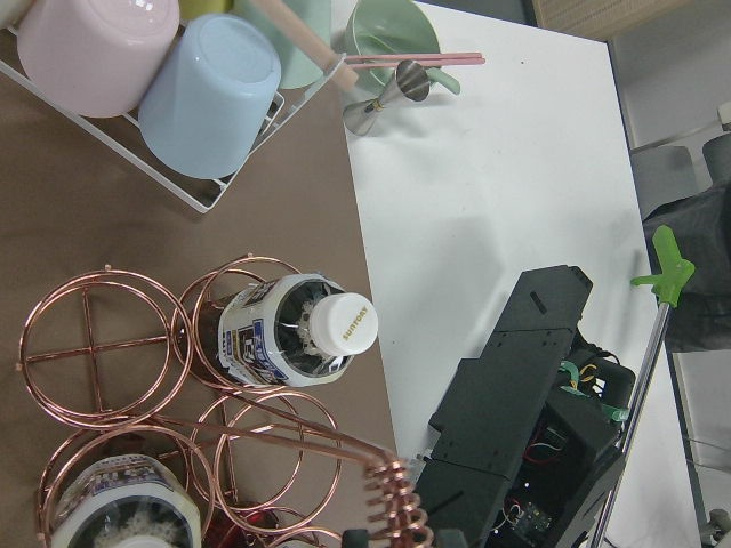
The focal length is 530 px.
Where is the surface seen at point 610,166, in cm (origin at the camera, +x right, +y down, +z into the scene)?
(44.2, -20.1, 96.0)

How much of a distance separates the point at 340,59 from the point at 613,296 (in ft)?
2.476

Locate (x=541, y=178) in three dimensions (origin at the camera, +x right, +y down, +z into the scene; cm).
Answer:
(28.2, -15.8, 85.3)

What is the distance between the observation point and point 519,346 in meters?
0.649

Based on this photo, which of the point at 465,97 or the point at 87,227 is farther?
the point at 465,97

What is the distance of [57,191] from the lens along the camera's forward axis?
390 mm

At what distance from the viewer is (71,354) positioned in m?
0.381

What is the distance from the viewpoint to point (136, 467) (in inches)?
12.34

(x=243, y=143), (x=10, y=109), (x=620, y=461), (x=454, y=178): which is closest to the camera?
(x=243, y=143)

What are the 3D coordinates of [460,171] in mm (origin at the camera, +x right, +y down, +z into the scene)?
(135, -150, 757)

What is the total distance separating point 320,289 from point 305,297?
0.011 metres

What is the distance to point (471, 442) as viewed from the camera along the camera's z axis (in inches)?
23.11

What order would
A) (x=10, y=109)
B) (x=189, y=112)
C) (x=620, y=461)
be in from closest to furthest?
(x=189, y=112) < (x=10, y=109) < (x=620, y=461)

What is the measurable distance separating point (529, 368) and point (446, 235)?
21.4 centimetres

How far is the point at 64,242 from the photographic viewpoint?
38.8 centimetres

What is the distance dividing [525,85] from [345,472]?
678mm

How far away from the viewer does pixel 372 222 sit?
0.662m

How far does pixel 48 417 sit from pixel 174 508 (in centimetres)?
14.7

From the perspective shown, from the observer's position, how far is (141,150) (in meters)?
0.424

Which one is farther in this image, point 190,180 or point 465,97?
point 465,97

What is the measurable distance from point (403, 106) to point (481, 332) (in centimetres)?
32.5

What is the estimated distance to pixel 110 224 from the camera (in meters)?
0.406
